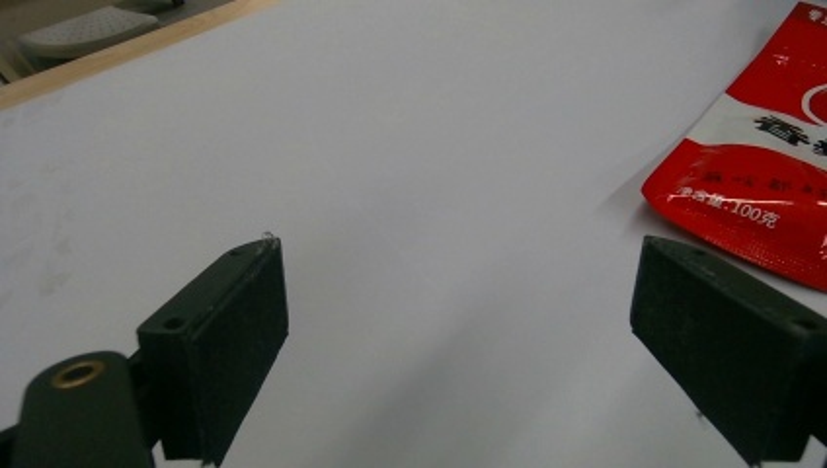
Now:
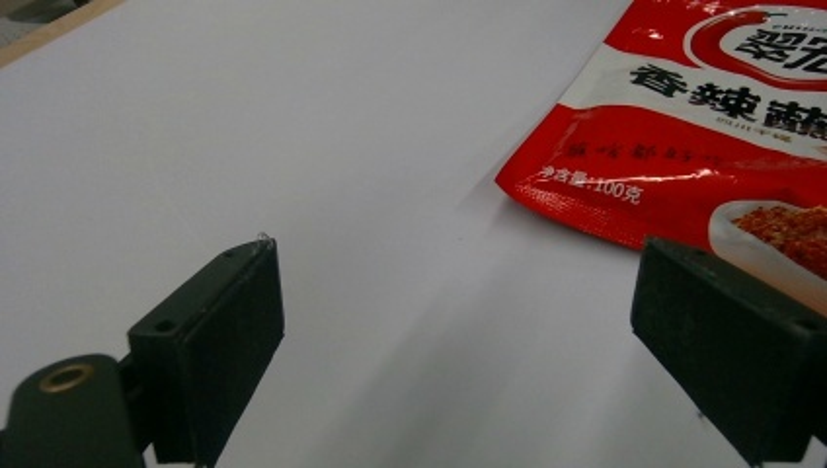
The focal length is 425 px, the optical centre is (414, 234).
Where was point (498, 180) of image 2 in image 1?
[643, 190]
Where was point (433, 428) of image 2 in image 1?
[582, 384]
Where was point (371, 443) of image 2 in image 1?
[526, 389]
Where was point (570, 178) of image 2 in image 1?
[708, 199]
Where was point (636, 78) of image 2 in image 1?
[761, 126]
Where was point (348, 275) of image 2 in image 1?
[498, 252]
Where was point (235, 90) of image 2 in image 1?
[385, 87]
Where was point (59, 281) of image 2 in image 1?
[240, 221]
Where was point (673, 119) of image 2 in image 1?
[802, 163]
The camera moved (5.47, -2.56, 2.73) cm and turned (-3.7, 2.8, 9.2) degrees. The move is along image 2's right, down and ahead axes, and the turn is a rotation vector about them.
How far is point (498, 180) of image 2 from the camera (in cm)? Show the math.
In image 1: (643, 190)
Lens distortion: small
With the camera's turn undone = (643, 190) rotated by (3.7, -2.8, -9.2) degrees = (607, 129)
Parallax in x = 607 - 498 = 109 px
Pixels from centre = 607 - 414 = 193 px
Depth = (focal length * move right - pixels from centre * move ahead) / parallax = (425 * 5.47 - 193 * 2.73) / 109 = (2324.75 - 526.89) / 109 = 1797.86 / 109 = 16.5 cm
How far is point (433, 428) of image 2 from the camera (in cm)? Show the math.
In image 1: (582, 384)
Lens distortion: small
With the camera's turn undone = (582, 384) rotated by (3.7, -2.8, -9.2) degrees = (574, 326)
Parallax in x = 574 - 433 = 141 px
Pixels from centre = 574 - 414 = 160 px
Depth = (focal length * move right - pixels from centre * move ahead) / parallax = (425 * 5.47 - 160 * 2.73) / 141 = (2324.75 - 436.8) / 141 = 1887.95 / 141 = 13.4 cm
